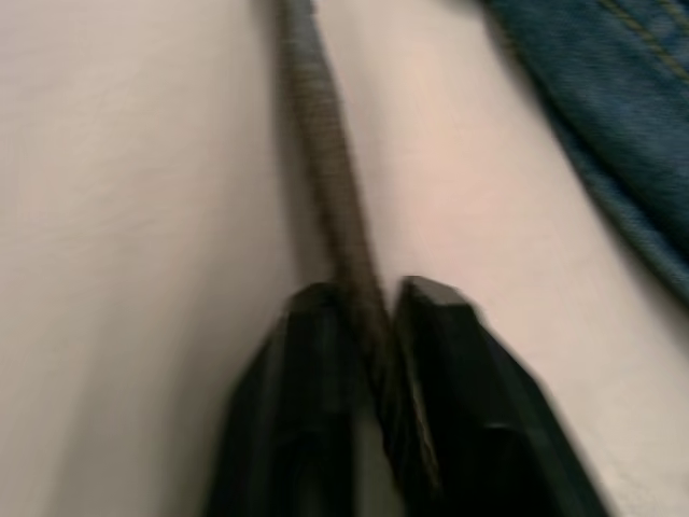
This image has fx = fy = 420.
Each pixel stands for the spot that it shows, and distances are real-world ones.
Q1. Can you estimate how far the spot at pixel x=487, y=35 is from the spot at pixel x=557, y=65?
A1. Around 0.9 inches, point to point.

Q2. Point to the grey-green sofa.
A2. There isn't a grey-green sofa in this view.

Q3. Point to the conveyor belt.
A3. I can't find the conveyor belt in this picture.

